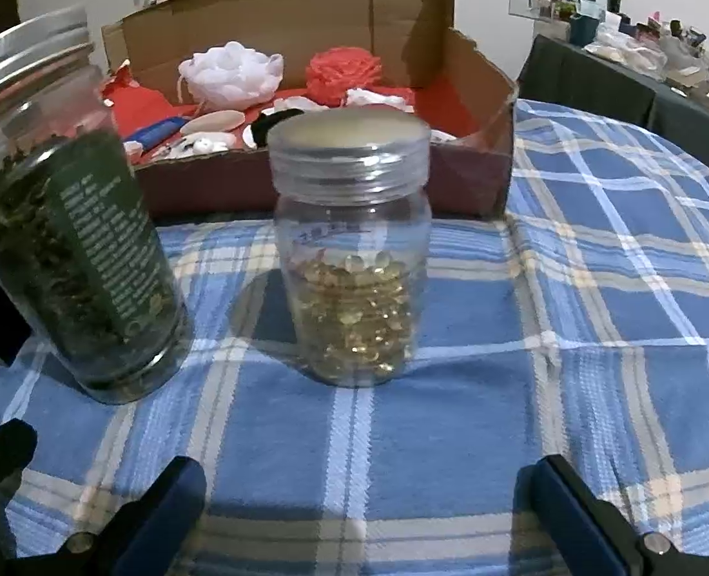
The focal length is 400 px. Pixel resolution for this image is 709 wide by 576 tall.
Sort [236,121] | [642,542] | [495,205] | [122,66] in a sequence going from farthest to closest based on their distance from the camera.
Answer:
[122,66]
[236,121]
[495,205]
[642,542]

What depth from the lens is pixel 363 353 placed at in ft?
0.386

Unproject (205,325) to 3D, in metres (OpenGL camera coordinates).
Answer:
(-0.059, -0.013, -0.149)

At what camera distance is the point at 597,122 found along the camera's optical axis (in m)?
0.332

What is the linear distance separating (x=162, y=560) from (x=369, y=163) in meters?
0.103

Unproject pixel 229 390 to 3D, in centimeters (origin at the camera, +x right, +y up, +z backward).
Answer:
(-4.3, -3.4, -12.6)

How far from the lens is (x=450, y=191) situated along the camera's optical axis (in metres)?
0.182

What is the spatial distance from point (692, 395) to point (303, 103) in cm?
31.2

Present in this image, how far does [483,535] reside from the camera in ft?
0.288

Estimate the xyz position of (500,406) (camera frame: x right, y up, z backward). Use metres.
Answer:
(0.046, -0.037, -0.115)

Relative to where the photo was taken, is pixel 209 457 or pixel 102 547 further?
pixel 209 457

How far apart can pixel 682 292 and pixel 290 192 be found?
197 mm

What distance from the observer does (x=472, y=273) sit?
16.3cm

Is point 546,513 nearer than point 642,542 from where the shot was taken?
No

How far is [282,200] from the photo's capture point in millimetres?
101

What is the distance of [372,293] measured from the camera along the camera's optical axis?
0.353 ft

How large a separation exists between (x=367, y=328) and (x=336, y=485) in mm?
46

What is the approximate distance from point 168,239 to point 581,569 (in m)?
0.219

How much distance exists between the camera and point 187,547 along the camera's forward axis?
0.088 m

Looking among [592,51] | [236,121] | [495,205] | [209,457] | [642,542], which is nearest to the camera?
[642,542]

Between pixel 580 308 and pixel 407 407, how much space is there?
0.295ft

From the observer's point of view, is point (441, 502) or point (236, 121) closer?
point (441, 502)

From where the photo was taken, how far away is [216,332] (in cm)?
14.6
